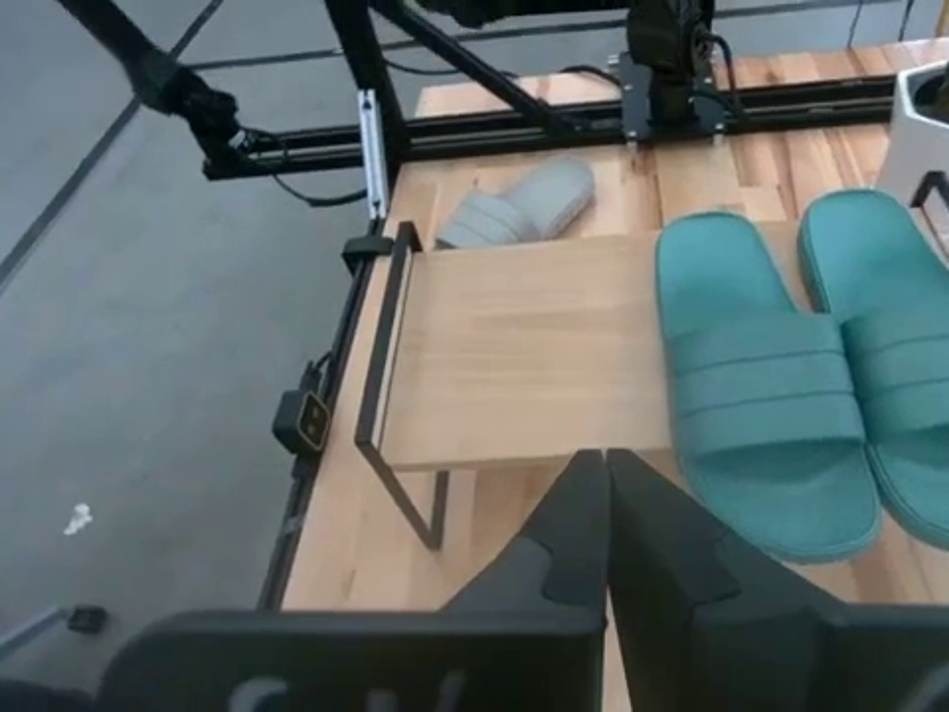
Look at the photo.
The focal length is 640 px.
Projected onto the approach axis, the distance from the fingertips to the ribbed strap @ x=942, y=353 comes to 22.7 centimeters.
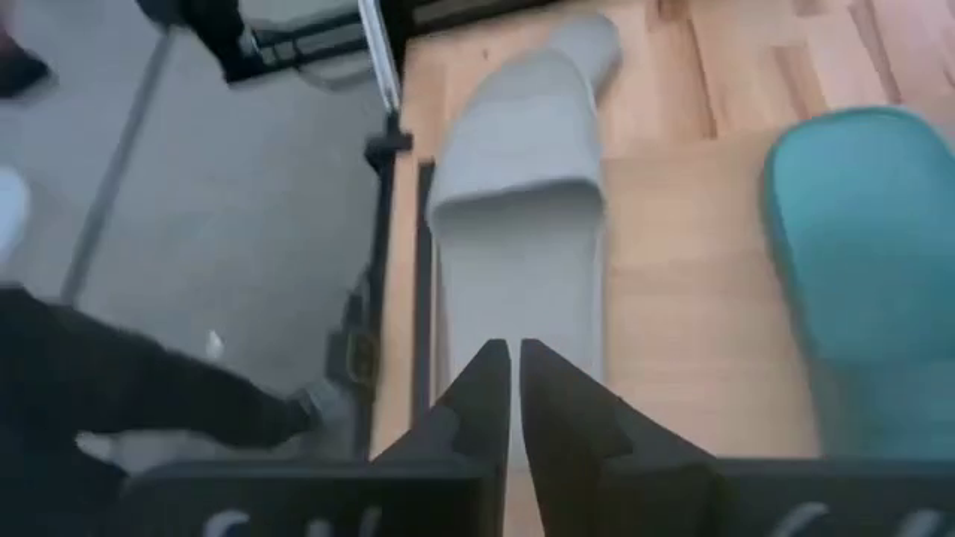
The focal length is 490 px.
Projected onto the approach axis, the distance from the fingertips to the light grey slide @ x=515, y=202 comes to 16.6 centimeters.
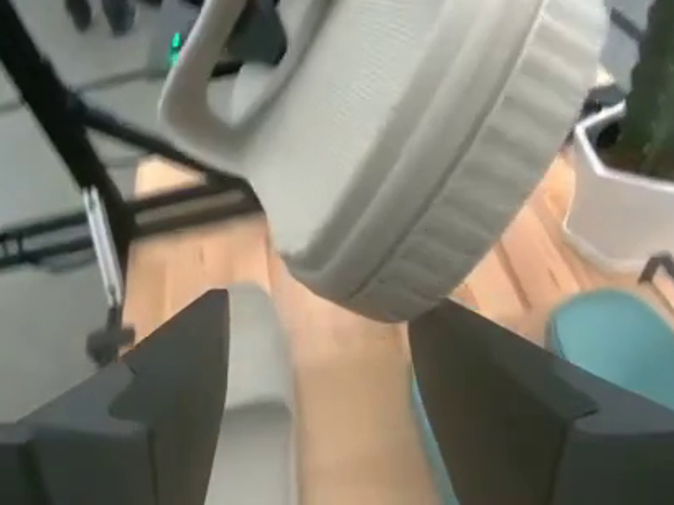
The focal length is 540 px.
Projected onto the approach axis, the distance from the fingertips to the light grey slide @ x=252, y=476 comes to 17.8 centimeters.
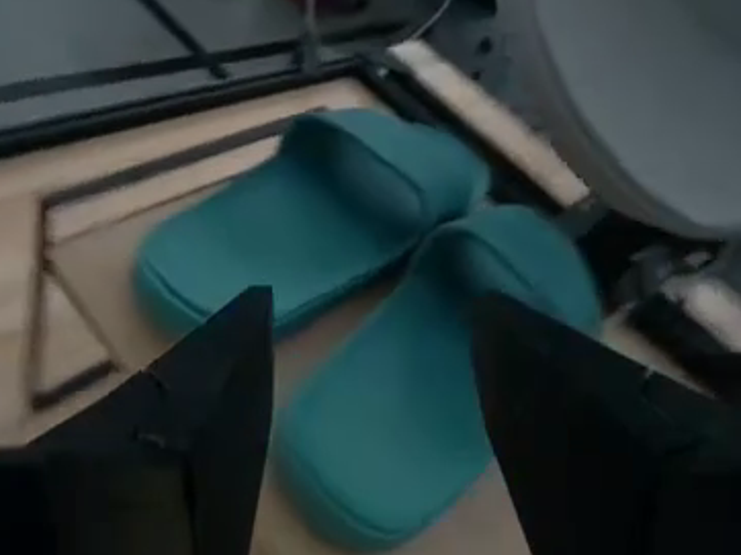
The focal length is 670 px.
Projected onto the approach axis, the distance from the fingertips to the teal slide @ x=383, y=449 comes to 13.6 centimeters.
